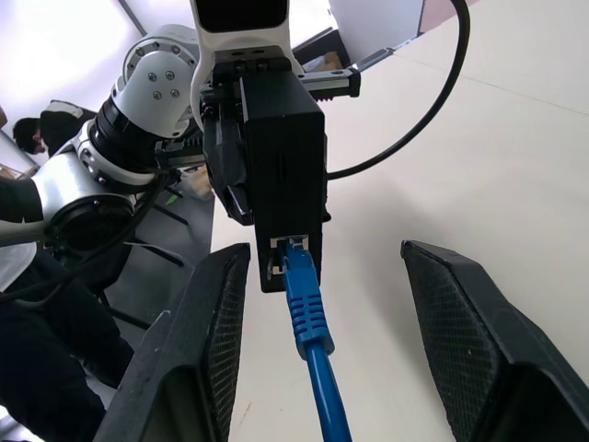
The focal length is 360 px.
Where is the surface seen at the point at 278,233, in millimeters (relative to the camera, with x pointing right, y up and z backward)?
(-4, -4, -120)

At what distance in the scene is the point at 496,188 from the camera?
0.943ft

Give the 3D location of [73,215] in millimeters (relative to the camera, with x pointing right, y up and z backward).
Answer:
(-151, 3, -250)

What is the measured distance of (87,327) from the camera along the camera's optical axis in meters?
0.961

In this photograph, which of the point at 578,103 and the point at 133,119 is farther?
the point at 578,103

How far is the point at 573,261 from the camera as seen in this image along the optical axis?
0.703 feet

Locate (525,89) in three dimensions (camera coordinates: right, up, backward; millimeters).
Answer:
(240, 133, -363)

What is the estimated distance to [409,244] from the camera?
0.111m

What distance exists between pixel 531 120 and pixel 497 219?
12.9 cm

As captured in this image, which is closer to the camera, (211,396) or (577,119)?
(211,396)

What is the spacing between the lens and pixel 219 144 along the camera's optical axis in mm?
139

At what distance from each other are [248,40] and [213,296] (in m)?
0.125

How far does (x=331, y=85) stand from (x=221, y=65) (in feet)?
0.175

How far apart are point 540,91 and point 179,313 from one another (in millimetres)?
414

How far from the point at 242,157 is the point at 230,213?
21mm

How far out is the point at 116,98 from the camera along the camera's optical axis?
0.238 m

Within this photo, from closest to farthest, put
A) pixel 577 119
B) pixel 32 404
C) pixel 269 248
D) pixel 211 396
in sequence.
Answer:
pixel 211 396 < pixel 269 248 < pixel 577 119 < pixel 32 404

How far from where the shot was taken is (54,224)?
25.2 centimetres

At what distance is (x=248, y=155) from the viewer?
10.9 cm

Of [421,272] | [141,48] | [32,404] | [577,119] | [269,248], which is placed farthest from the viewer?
[32,404]

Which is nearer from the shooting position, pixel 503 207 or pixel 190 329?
pixel 190 329

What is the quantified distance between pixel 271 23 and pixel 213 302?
0.129m

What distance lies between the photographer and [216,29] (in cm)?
14.8
